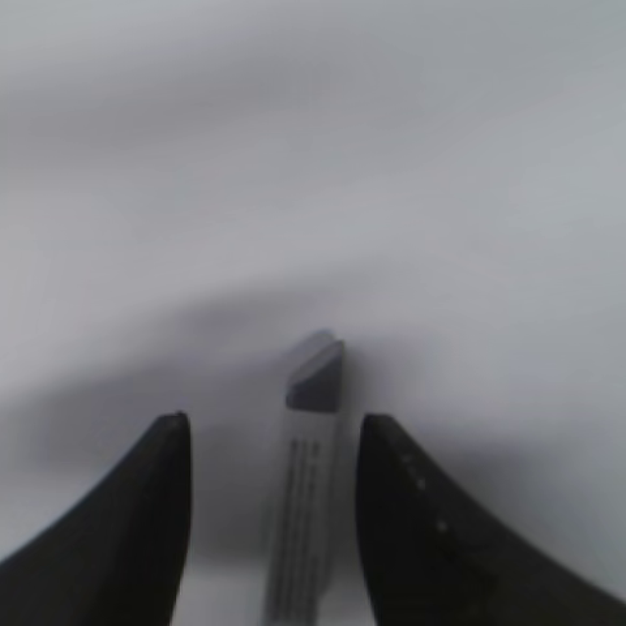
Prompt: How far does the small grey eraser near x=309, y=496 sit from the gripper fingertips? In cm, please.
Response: 1.0

